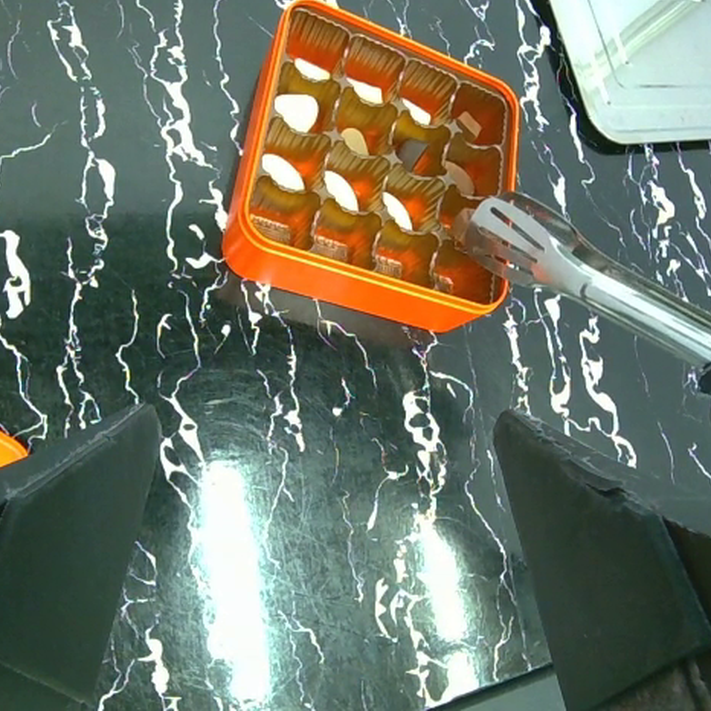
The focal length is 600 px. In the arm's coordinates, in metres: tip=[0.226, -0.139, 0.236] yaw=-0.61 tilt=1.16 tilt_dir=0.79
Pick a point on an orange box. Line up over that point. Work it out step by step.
Orange box: pixel (368, 92)
Spot straight below the gripper: (191, 473)
Gap right in the picture ≈ 0.101 m
Gap up in the picture ≈ 0.274 m
Picture right, in the arm's axes = (cos(yaw), sin(yaw)) = (cos(-0.61), sin(-0.61)) = (0.820, -0.573)
Picture up, in the arm's axes = (-sin(yaw), cos(yaw)) = (0.573, 0.820)
Move = gap right * picture right + gap up * picture up = 0.101 * (0.820, -0.573) + 0.274 * (0.573, 0.820) = (0.240, 0.167) m
Goal = tip + move = (0.226, -0.139) + (0.240, 0.167) = (0.466, 0.028) m
Length of the move = sqrt(0.240^2 + 0.167^2) = 0.292 m
Lined up to begin with (within 0.02 m)? 0.292 >= 0.02, so no
